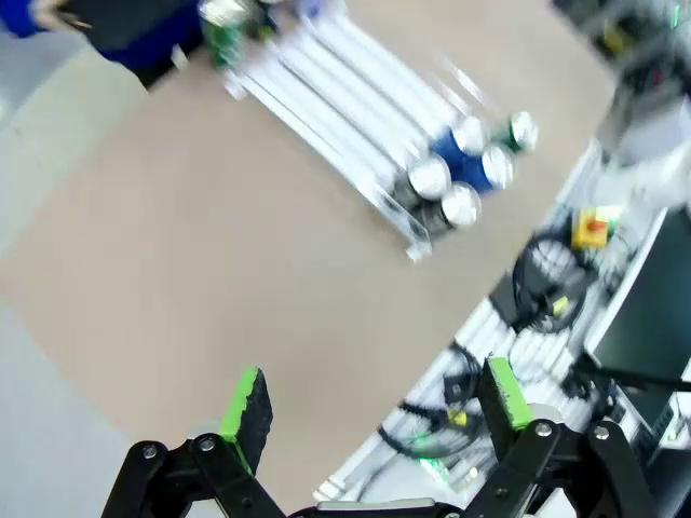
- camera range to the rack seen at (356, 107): 56 centimetres.
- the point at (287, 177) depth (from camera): 53 centimetres.
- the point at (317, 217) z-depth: 54 centimetres.
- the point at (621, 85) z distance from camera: 179 centimetres.
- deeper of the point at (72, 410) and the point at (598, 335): The point at (72, 410).
